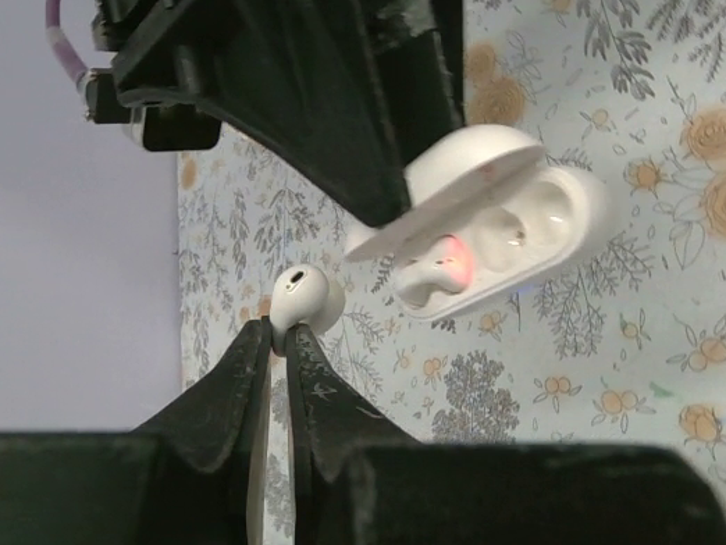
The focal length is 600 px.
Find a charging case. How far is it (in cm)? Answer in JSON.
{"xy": [523, 207], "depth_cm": 14.1}
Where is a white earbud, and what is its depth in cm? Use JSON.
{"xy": [306, 296], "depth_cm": 13.6}
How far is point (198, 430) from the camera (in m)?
0.08
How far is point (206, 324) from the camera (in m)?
0.70
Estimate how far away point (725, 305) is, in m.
0.31
